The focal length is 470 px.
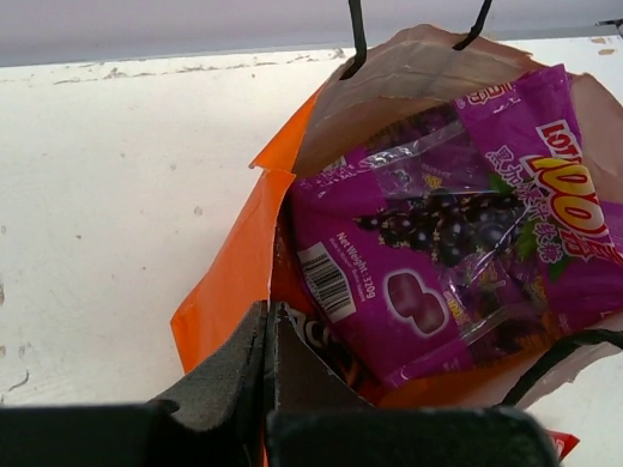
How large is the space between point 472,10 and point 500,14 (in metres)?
0.051

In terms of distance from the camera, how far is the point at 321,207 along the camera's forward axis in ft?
0.710

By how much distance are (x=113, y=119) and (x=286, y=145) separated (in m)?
0.299

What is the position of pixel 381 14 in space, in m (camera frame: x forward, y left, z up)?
(0.508, -0.076, 0.239)

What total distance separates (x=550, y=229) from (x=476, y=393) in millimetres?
79

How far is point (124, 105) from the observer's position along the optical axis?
16.33 inches

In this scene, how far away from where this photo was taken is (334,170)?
22.0 cm

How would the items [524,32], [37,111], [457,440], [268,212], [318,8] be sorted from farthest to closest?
[524,32] > [318,8] > [37,111] > [268,212] > [457,440]

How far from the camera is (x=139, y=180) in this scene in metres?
0.397

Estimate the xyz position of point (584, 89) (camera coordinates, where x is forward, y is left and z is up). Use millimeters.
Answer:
(229, -133, 71)

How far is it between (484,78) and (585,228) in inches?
3.40

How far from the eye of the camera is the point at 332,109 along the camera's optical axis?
209mm

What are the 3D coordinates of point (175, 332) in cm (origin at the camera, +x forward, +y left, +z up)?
(36.0, 10.6, -7.7)

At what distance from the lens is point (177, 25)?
1.426 feet

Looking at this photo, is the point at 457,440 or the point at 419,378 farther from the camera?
the point at 419,378

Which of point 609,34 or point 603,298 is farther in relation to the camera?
point 609,34

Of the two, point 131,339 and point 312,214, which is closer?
point 312,214

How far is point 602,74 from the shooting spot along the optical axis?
2.049 ft

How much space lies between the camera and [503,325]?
0.674 feet

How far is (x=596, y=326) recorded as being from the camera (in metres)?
0.202

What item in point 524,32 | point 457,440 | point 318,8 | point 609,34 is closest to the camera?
point 457,440

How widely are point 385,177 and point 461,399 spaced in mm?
103

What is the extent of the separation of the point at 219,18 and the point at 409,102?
287 mm
